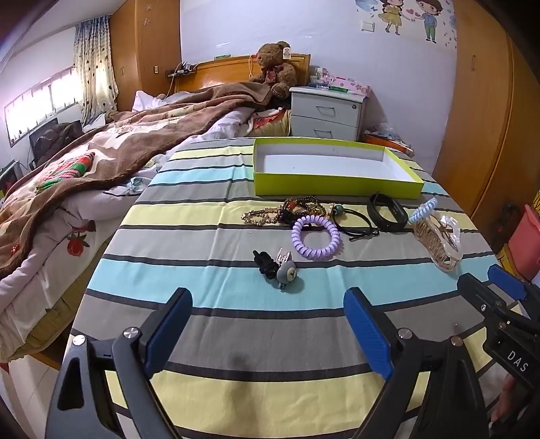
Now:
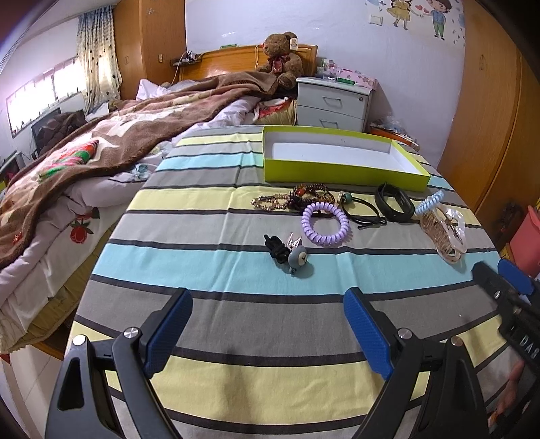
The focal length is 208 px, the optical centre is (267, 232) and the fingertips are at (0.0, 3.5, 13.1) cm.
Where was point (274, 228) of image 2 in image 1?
[264, 243]
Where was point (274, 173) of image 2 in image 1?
[265, 186]
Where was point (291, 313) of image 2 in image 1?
[280, 328]
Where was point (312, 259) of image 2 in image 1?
[302, 273]
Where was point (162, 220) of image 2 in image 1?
[154, 235]
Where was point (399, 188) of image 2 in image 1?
[392, 197]
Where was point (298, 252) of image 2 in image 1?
[287, 267]
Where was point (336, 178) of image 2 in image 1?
[328, 190]
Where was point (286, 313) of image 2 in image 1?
[275, 329]
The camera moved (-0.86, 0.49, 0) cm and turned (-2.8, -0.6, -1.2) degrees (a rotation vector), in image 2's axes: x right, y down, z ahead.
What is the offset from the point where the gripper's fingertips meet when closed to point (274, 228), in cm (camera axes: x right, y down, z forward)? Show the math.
In image 1: (264, 243)
Lens distortion: small
Corrected for the turn = (264, 243) rotated by (2.8, 0.6, 1.2) degrees = (266, 233)
Parallax in x = 266 - 274 = -8 px, too small to triangulate
Depth by eye ≈ 21.7 cm
Right of the camera = (x - centre x) * depth / focal length = (274 - 267) * 21.7 / 208 = 0.7 cm
Down from the camera = (y - centre y) * depth / focal length = (228 - 232) * 21.7 / 208 = -0.4 cm
From the fingertips = (right, down, depth) - fingertips = (0.7, -0.4, 21.7) - (0.0, 3.5, 13.1) = (0.7, -3.9, 8.6) cm
If I closed now, would that point be between the fingertips? no
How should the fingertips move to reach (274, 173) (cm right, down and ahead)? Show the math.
In image 1: (265, 186)
Lens distortion: small
Corrected for the turn = (265, 186) rotated by (2.8, 0.6, 1.2) degrees = (268, 175)
Parallax in x = 268 - 274 = -6 px, too small to triangulate
Depth by eye ≈ 26.6 cm
Right of the camera ≈ 1.0 cm
Down from the camera ≈ -7.8 cm
From the fingertips = (right, down, depth) - fingertips = (1.0, -7.8, 26.6) - (0.0, 3.5, 13.1) = (1.0, -11.3, 13.5) cm
If I closed now, would that point be between the fingertips? no
